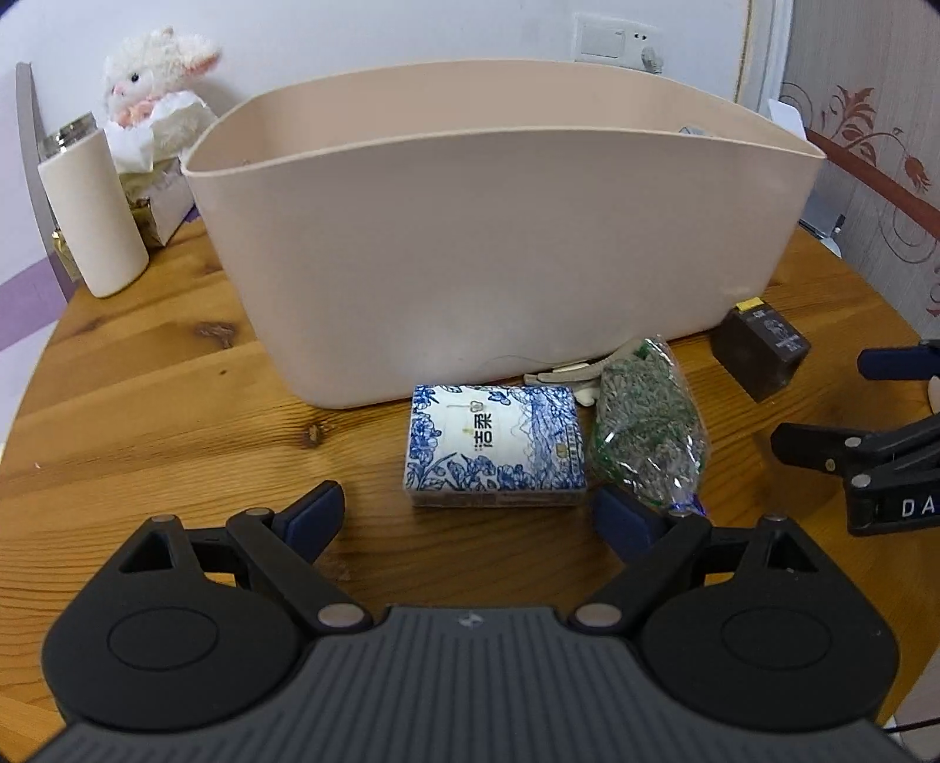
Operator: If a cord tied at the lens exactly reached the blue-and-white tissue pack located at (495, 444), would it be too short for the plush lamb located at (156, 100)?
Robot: Yes.
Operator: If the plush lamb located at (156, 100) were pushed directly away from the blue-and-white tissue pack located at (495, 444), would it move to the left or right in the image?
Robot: Left.
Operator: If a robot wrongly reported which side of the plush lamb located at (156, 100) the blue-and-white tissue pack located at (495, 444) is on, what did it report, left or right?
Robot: Left.
